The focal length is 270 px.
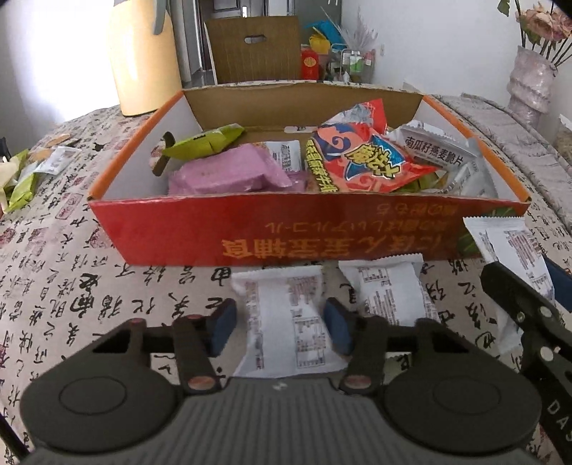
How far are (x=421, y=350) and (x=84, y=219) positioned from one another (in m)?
0.304

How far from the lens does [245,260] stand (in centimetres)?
18.0

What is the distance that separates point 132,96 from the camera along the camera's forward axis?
15.69 inches

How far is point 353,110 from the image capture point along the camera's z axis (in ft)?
0.752

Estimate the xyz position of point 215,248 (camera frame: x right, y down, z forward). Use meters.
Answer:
(-0.042, 0.006, 0.168)

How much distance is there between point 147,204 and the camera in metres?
0.136

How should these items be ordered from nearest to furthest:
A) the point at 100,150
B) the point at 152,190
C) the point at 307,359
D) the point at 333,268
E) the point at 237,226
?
the point at 307,359 < the point at 237,226 < the point at 333,268 < the point at 152,190 < the point at 100,150

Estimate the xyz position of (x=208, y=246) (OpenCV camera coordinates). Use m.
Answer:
(-0.047, 0.004, 0.167)

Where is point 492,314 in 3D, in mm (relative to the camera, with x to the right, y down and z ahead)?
(162, 58, 152)

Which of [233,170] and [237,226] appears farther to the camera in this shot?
[233,170]

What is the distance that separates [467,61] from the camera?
2.221 ft

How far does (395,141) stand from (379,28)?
1914 mm

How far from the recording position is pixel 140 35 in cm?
31.9

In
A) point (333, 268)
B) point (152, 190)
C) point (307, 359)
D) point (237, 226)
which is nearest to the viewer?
point (307, 359)

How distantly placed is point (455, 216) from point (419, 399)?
13.9 cm

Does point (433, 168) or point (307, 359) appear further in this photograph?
point (433, 168)

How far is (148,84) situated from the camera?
39.4 cm

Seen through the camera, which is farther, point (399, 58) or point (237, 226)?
point (399, 58)

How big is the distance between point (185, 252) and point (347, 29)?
2764 mm

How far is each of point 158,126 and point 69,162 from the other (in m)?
0.244

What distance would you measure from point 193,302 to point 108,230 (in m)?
0.077

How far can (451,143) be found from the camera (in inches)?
5.96

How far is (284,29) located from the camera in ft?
2.808
